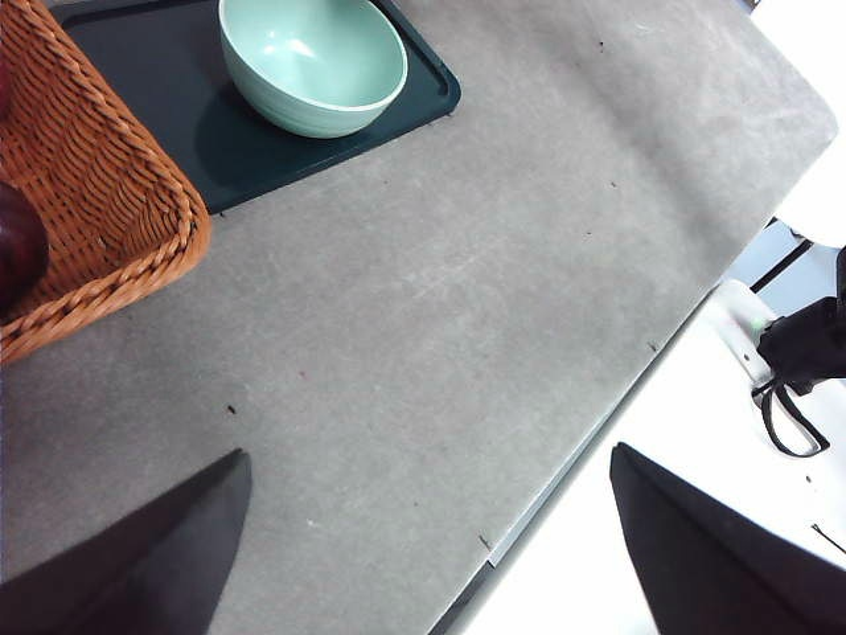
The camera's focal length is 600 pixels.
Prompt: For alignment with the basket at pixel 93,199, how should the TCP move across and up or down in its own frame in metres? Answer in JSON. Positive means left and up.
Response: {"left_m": 0.176, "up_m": 0.020}

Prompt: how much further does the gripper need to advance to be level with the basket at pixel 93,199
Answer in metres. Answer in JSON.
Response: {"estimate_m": 0.207}

